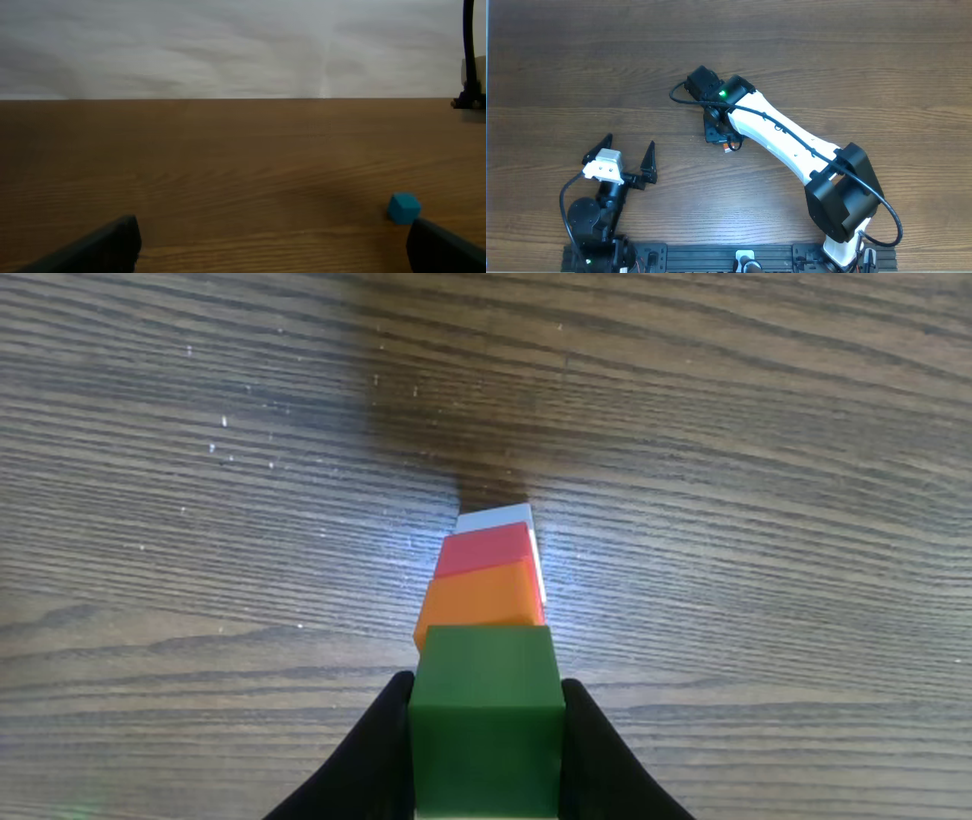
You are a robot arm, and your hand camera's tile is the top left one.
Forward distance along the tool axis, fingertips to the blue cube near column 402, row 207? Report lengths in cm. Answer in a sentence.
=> The approach depth from the fingertips to the blue cube near column 402, row 207 is about 19.4 cm.
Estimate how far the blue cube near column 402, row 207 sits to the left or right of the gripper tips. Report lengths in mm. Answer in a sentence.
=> The off-center distance of the blue cube near column 402, row 207 from the gripper centerline is 145 mm right.
